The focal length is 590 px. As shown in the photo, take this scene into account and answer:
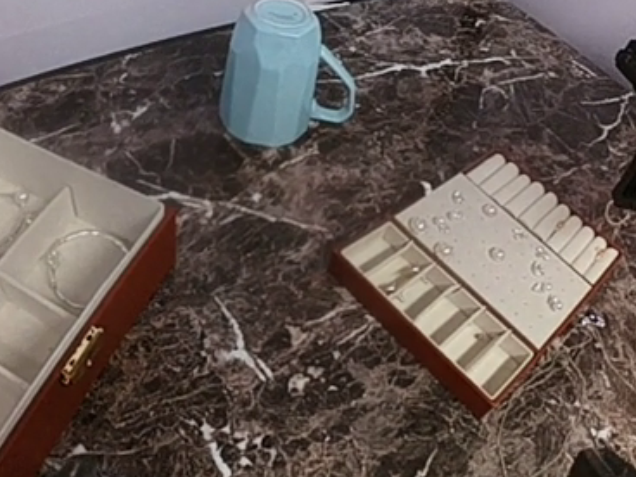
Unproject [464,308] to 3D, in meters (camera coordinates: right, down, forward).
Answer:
(0.102, 0.050, 0.408)

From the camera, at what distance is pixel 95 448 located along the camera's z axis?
32.2 cm

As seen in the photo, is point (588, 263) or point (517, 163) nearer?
point (588, 263)

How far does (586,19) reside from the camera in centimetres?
79.0

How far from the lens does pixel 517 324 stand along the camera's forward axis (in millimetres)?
407

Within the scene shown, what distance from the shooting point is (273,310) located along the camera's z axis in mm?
409

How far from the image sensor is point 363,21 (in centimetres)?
67.5

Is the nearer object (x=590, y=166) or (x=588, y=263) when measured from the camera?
(x=588, y=263)

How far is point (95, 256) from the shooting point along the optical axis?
0.397 metres

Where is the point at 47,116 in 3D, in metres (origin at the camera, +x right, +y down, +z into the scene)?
(-0.241, -0.104, 0.482)

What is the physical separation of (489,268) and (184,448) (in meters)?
0.253

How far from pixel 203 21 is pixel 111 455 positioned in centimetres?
48.0

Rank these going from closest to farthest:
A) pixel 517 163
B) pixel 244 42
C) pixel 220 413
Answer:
pixel 220 413 → pixel 244 42 → pixel 517 163

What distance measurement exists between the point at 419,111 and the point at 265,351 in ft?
1.017

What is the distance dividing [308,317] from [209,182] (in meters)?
0.141

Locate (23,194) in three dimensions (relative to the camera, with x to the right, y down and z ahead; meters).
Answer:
(-0.223, -0.030, 0.412)

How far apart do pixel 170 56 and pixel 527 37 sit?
47.7 cm

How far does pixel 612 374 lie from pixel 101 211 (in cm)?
40.0

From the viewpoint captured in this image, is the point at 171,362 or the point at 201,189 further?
the point at 201,189

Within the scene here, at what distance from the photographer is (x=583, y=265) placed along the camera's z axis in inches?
17.97

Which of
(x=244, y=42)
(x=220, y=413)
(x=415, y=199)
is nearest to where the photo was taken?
(x=220, y=413)

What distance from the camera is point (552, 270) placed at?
44.5 centimetres

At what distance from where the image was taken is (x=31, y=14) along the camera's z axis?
490mm
